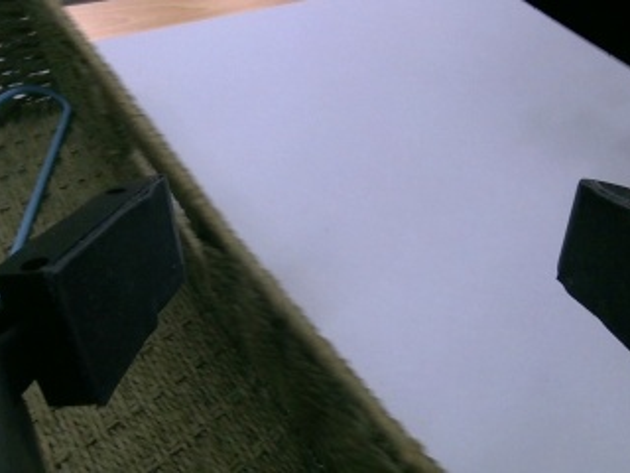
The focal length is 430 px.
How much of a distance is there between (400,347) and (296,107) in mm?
223

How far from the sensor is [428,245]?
0.988 ft

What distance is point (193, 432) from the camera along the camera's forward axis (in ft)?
0.67

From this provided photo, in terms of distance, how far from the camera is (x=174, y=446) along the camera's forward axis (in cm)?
20.1

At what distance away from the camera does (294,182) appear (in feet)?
1.04

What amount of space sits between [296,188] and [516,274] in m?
0.17

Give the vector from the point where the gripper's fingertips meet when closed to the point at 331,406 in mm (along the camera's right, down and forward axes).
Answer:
(-7, 58, 26)

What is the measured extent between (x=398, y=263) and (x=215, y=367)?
0.14 metres

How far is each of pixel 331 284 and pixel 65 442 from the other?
0.15 metres

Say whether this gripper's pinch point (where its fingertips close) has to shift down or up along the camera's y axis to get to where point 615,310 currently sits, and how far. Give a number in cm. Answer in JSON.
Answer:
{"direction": "down", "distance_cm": 1.8}

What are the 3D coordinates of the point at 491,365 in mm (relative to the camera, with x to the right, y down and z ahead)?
(107, 79, 252)

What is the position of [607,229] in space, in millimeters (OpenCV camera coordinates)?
(55, -1, 76)

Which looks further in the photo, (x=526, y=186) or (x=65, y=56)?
(x=526, y=186)

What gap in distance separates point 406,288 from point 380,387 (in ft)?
0.23

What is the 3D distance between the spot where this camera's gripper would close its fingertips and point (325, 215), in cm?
19.6

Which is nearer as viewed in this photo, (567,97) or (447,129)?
(447,129)

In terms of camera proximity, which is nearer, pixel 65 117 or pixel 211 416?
pixel 211 416

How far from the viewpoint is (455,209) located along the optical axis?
1.073ft

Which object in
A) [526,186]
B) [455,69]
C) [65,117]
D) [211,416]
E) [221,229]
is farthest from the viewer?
[455,69]

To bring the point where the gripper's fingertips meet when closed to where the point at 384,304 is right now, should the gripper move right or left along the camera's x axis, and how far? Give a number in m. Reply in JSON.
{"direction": "right", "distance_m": 0.031}

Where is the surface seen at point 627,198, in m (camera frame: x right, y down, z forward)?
(0.058, -0.007, 0.075)

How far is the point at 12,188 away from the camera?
272 mm

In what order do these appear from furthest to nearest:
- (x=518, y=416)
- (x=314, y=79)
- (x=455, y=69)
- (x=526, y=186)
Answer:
(x=455, y=69), (x=314, y=79), (x=526, y=186), (x=518, y=416)

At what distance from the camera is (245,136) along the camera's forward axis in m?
0.34

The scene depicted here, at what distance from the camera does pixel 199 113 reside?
34.5 centimetres

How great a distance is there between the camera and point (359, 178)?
1.082ft

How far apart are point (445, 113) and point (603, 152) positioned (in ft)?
0.55
